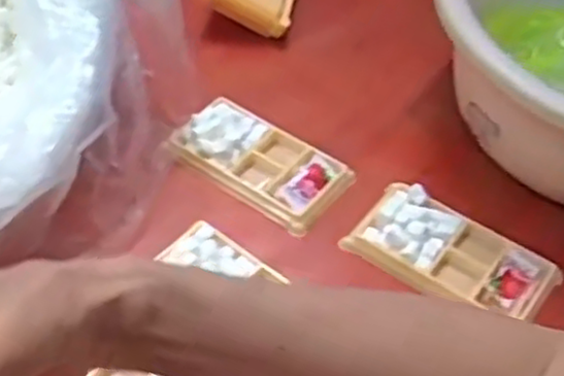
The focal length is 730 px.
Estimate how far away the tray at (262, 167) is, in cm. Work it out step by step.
Edge pixels: (192, 116), (328, 206)
Physical span ≈ 12.8 cm
Apparent span = √((328 - 192)² + (206 - 116)²) = 163 px
Distance = focal length × physical span / apparent span = 730 × 12.8 / 163 = 57.3 cm
